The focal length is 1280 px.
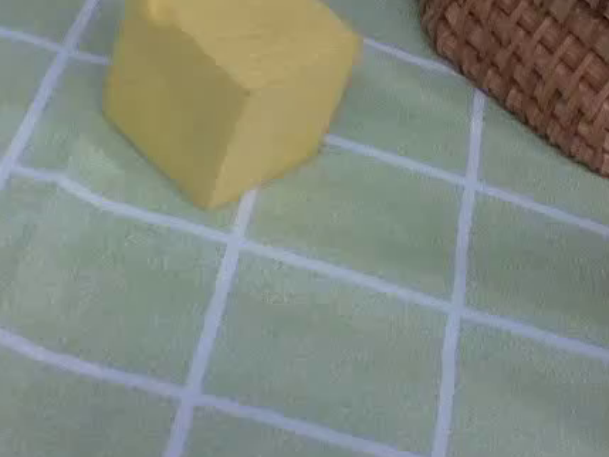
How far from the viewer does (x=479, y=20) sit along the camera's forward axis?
29.2cm

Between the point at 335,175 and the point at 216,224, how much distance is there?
33 millimetres

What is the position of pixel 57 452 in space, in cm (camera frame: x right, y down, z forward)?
(-3.9, 3.6, 20.9)

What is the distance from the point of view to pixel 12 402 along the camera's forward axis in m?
0.21

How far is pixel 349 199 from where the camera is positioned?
0.886 feet

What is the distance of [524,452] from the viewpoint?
0.24 metres

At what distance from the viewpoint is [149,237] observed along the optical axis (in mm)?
245

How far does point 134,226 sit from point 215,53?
0.04 m

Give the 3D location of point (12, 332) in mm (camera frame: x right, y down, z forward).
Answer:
(-49, 18, 222)

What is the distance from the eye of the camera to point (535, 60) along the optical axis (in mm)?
285

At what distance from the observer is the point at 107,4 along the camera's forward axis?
0.941ft

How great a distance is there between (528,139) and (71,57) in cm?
10.6

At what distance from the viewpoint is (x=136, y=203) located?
0.25 metres

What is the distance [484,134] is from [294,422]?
10.0 centimetres

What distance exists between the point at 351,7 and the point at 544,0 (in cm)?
5.4

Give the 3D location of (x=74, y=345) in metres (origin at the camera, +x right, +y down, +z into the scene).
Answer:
(-0.039, 0.020, 0.224)

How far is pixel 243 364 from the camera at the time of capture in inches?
9.14

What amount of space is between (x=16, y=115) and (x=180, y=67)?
0.04 meters
